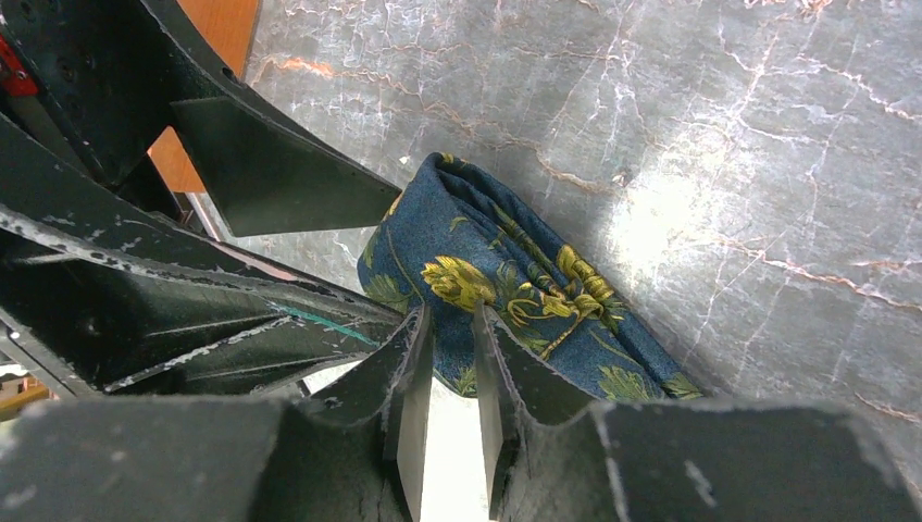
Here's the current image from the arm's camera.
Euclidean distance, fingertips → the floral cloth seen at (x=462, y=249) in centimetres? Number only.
2.2
